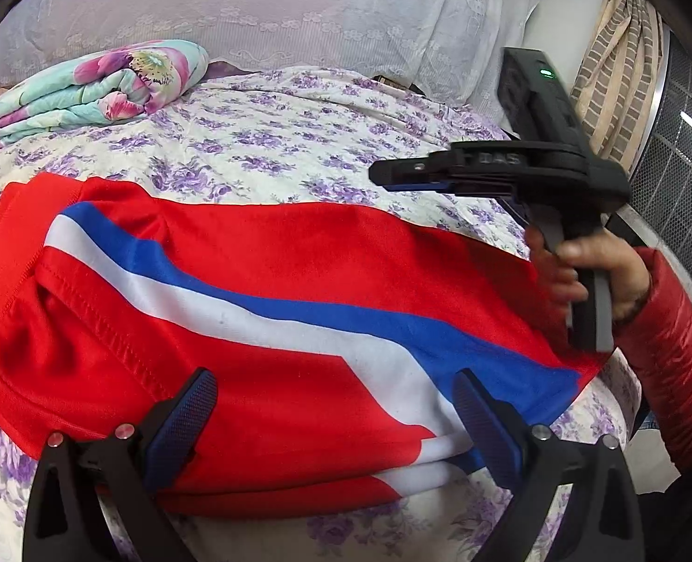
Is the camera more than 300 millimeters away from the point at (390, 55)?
yes
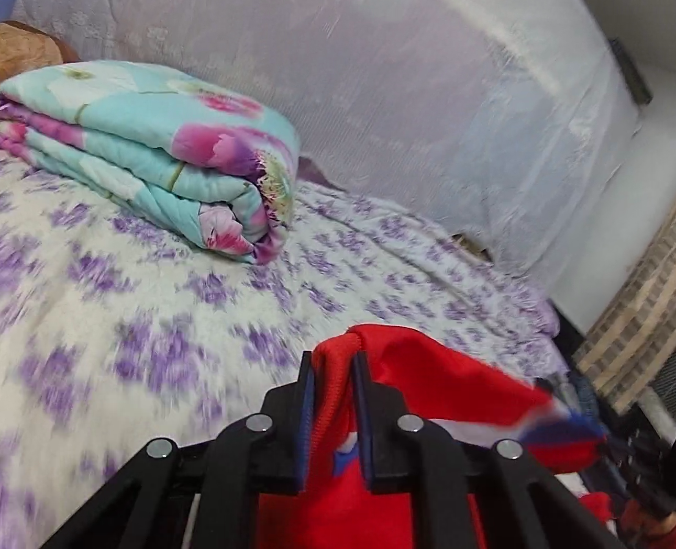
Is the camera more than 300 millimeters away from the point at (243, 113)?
yes
